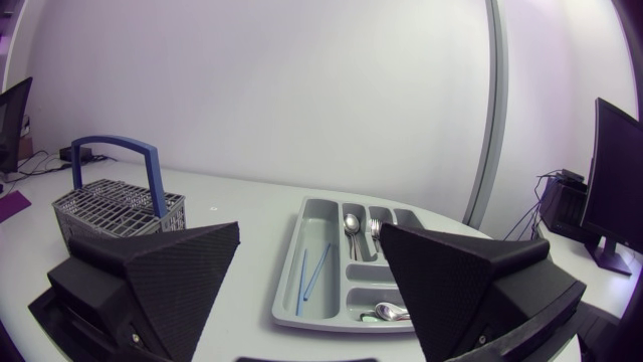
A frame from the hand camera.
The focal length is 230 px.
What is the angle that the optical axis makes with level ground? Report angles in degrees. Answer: 16 degrees.
